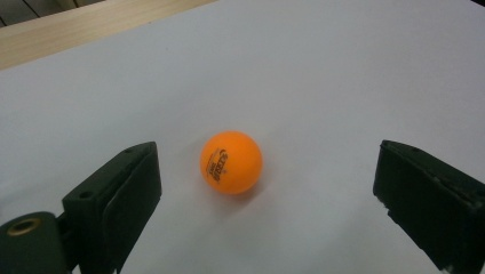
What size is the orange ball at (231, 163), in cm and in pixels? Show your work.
Actual size ≈ 3.9 cm
Edge pixels: (231, 130), (231, 194)
Size in pixels = 194 - 130 = 64 px
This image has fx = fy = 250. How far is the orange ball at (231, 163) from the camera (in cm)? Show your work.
Depth = focal length × actual size / size in pixels = 250 × 3.9 / 64 = 15.2 cm
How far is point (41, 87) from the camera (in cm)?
20.4
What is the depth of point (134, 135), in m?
0.188
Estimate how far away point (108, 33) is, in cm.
27.6
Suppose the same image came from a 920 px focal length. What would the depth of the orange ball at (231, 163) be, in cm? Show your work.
Depth = focal length × actual size / size in pixels = 920 × 3.9 / 64 = 56.1 cm
